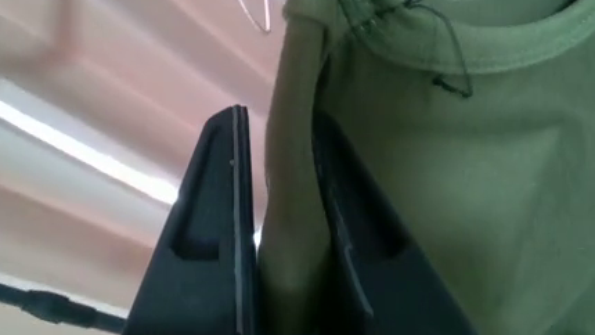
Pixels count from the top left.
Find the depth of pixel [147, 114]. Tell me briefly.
Measured from the camera, pixel [147, 114] is 67.7 cm away.
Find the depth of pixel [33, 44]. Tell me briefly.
Measured from the camera, pixel [33, 44] is 54.6 cm away.
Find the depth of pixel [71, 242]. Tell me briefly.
Measured from the camera, pixel [71, 242] is 70.5 cm away.
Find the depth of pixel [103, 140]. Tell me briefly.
Measured from the camera, pixel [103, 140] is 61.8 cm away.
